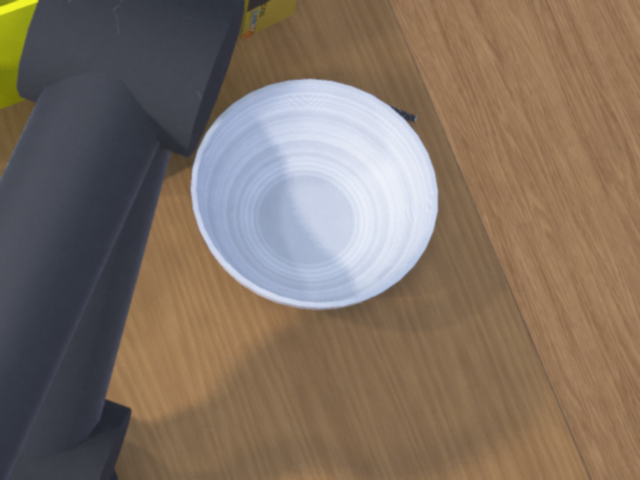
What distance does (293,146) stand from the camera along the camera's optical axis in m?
1.252

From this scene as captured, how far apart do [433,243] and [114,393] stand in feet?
0.722

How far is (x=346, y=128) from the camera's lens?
124.8 cm

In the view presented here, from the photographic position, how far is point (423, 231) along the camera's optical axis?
1.208m

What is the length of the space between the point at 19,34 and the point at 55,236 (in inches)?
15.38

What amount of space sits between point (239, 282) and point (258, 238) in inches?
2.26

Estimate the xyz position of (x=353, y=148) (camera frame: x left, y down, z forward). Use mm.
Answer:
(-21, -57, 1251)

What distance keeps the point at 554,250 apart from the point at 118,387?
1.081 m

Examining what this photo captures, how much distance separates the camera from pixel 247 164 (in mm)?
1242

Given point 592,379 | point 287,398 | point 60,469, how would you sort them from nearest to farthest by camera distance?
point 60,469 → point 287,398 → point 592,379

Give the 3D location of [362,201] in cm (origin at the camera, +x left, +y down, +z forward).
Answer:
(-2.6, -2.4, 124.9)

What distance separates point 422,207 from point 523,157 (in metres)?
1.035

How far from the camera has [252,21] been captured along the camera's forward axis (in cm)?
126.9

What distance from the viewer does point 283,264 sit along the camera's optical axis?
1227 millimetres

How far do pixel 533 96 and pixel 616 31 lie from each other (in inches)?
5.31

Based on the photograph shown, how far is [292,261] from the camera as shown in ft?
4.033

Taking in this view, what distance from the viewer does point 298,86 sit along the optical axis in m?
1.227

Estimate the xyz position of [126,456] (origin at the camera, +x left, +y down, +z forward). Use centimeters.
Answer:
(11.3, 12.6, 117.5)

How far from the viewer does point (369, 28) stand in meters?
1.301

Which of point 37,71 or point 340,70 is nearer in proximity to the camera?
point 37,71

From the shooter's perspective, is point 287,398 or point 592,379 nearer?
point 287,398

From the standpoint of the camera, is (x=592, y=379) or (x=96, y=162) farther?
(x=592, y=379)

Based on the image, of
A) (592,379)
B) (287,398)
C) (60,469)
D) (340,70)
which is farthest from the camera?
(592,379)
